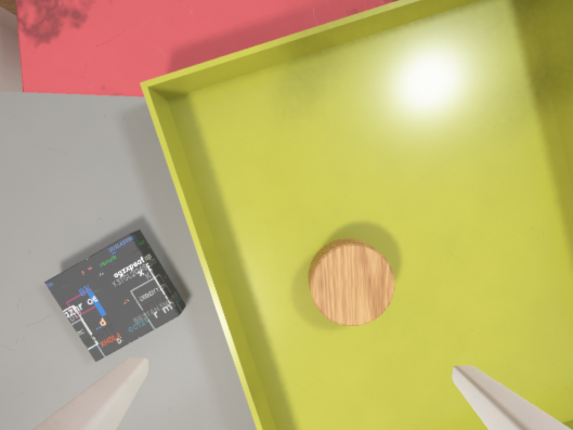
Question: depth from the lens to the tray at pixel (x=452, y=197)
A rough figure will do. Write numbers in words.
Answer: Two hundred ninety-four millimetres.

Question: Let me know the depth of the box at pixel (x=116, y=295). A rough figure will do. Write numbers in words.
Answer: Two hundred seventy-six millimetres.

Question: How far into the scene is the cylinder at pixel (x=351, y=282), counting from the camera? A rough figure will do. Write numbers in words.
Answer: Two hundred seventy-two millimetres.

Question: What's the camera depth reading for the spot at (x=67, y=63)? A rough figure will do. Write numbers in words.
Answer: Two hundred eighty-three millimetres.

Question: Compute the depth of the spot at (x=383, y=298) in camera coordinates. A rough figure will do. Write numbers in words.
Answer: Two hundred seventy-four millimetres.

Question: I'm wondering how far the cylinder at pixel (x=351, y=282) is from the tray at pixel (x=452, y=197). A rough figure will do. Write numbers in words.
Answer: Ninety-five millimetres.

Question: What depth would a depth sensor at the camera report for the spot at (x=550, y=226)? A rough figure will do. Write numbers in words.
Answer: Two hundred ninety-eight millimetres.

